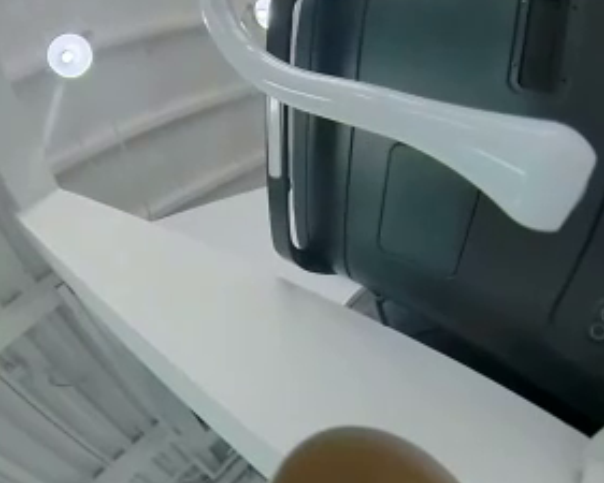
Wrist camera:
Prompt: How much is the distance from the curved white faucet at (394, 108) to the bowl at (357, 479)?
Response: Roughly 14 cm.

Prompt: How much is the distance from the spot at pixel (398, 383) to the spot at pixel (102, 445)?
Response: Roughly 290 cm.

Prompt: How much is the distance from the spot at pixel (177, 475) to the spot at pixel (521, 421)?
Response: Roughly 383 cm.

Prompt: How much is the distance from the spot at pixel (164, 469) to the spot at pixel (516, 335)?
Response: Roughly 362 cm.

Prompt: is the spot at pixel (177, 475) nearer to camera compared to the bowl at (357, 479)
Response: No.

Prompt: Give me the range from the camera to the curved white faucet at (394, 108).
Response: Roughly 10 cm.

